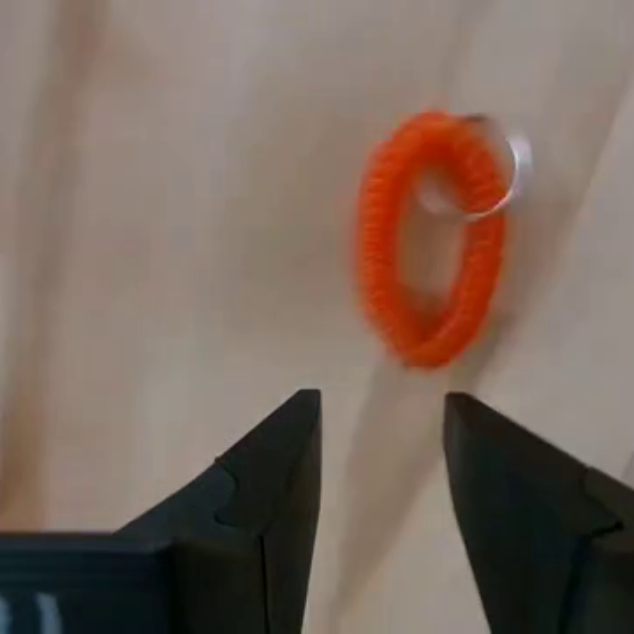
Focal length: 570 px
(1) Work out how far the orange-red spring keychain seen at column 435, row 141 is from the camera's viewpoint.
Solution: 5.2 inches.
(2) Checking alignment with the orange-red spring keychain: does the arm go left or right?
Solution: Right.
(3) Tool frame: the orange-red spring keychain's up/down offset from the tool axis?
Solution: Up 2.0 inches.
